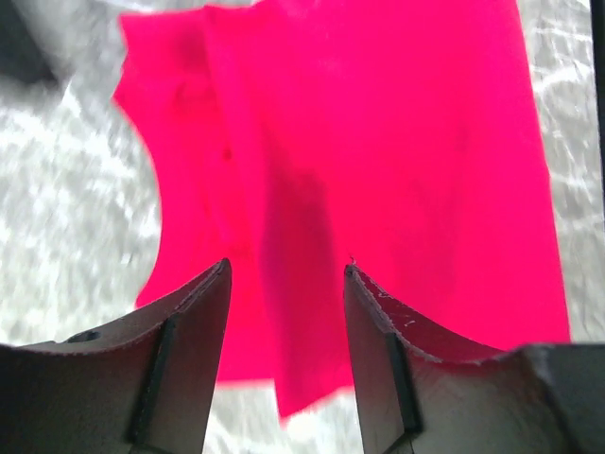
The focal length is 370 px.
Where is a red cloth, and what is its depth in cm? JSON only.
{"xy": [319, 132], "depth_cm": 23.4}
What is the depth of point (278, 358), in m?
0.21
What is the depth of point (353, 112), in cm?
23.5
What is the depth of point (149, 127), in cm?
25.2
